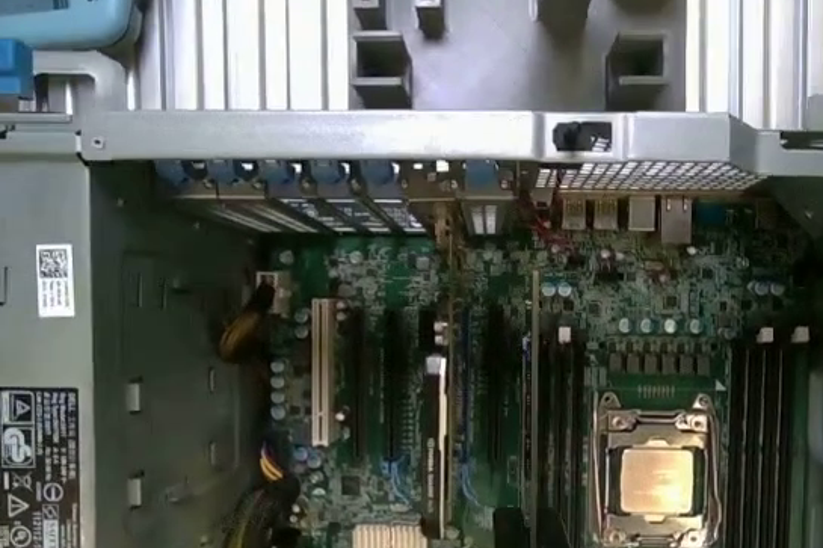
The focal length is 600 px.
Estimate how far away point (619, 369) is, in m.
0.350
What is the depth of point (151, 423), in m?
0.249
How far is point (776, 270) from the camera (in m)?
0.351
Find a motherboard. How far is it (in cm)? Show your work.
Location: (548, 346)
Edge pixels: (269, 411), (749, 390)
Size in the image = sqrt((749 - 269)^2 + (411 - 390)^2) = 480 px
True size ≈ 28.5 cm
Depth = focal length * true size / size in the image = 600 * 28.5 / 480 = 35.6 cm
